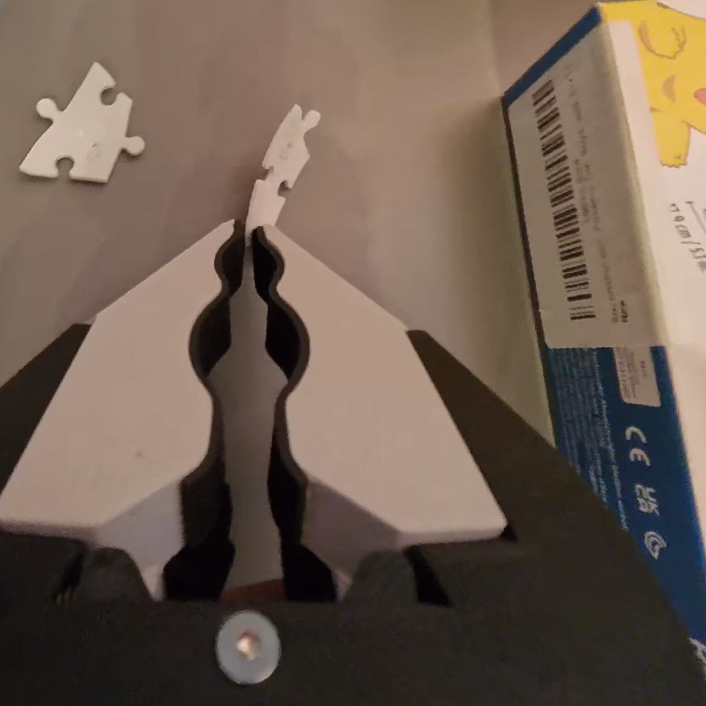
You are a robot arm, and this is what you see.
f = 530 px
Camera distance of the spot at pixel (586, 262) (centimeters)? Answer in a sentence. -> In camera coordinates, the spot at pixel (586, 262) has a depth of 15.5 centimeters.
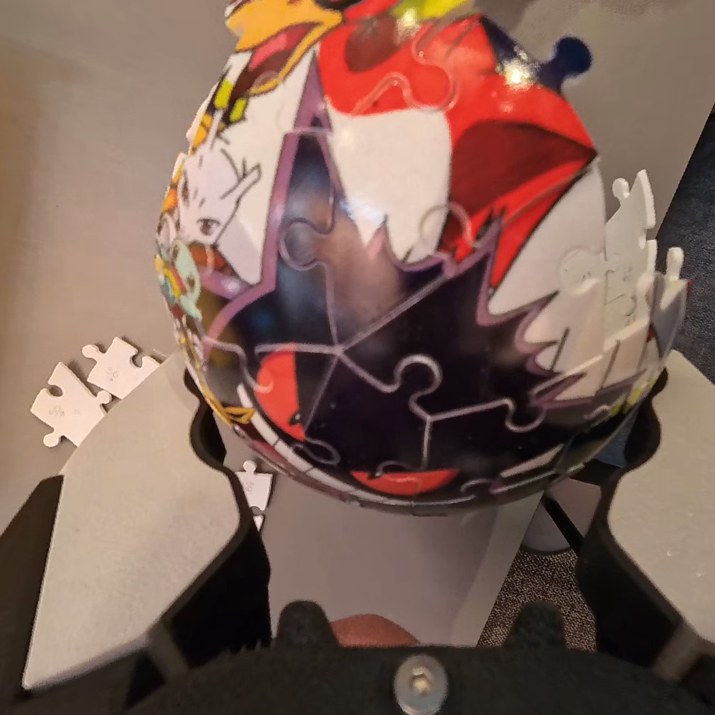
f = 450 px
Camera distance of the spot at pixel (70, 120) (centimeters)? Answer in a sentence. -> In camera coordinates, the spot at pixel (70, 120) has a depth of 19.5 centimeters.
